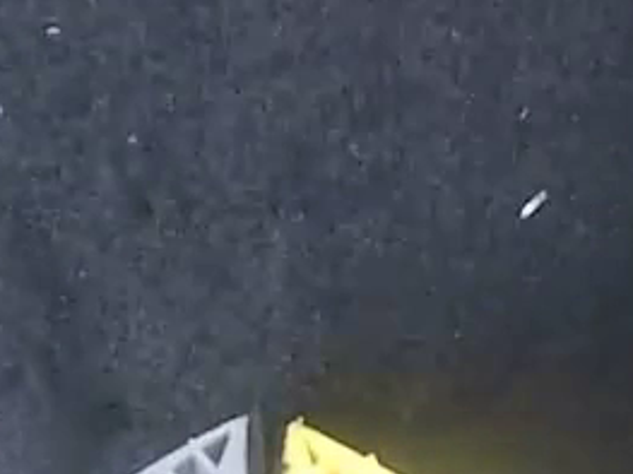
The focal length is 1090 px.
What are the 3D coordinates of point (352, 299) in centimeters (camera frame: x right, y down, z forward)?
(0.4, 0.7, 13.0)

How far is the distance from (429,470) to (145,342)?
3.7 centimetres

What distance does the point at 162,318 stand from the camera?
0.129 metres

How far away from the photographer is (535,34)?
0.131 m

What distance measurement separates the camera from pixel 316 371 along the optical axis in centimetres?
12.9

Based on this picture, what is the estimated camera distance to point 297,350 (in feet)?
0.425

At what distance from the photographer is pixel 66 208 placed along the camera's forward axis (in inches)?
5.12

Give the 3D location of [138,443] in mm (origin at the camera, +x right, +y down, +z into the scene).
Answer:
(-21, 24, 129)

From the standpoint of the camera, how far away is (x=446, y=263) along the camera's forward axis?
13.0 centimetres

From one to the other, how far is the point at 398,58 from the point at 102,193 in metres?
0.038

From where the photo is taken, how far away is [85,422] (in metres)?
0.129

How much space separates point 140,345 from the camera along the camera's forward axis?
0.129 m

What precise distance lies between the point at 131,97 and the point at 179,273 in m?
0.021
